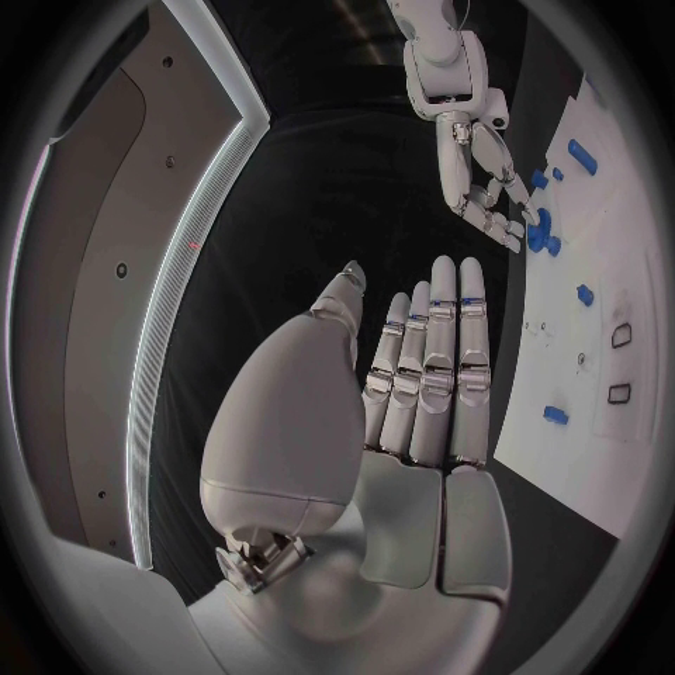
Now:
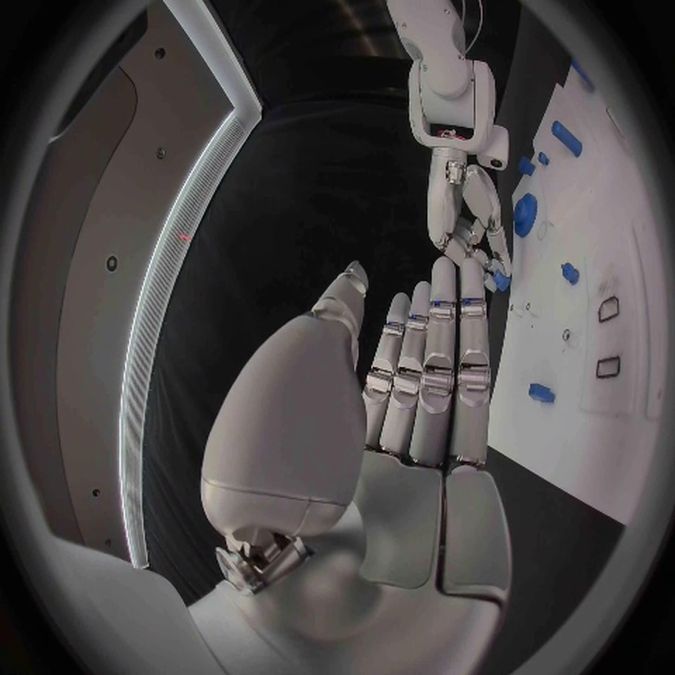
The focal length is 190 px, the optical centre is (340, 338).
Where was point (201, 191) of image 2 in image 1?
[211, 199]
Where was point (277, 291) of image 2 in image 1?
[287, 301]
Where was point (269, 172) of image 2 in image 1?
[278, 180]
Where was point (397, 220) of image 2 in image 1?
[407, 229]
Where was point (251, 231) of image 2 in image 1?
[260, 240]
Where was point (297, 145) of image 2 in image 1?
[305, 154]
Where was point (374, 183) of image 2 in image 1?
[384, 192]
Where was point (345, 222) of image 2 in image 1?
[354, 232]
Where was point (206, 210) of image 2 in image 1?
[215, 218]
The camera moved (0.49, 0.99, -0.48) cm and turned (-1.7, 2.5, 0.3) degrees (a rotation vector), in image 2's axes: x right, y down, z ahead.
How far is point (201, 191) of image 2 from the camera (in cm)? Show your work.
In image 1: (211, 199)
Lens distortion: too large to triangulate
Estimated depth ≈ 87.1 cm
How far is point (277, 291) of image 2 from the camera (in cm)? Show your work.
In image 1: (287, 301)
Lens distortion: too large to triangulate
Estimated depth ≈ 64.8 cm
